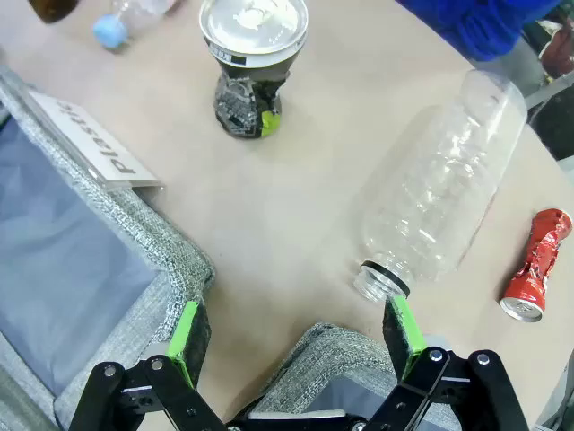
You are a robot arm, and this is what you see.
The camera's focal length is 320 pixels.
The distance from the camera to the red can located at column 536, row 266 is 25.9 centimetres.
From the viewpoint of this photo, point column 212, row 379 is 23.6 centimetres away.
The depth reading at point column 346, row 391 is 23.8 centimetres.
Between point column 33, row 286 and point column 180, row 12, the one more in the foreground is point column 33, row 286.
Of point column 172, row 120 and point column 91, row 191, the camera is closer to point column 91, row 191.
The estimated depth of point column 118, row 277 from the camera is 22.9 centimetres.
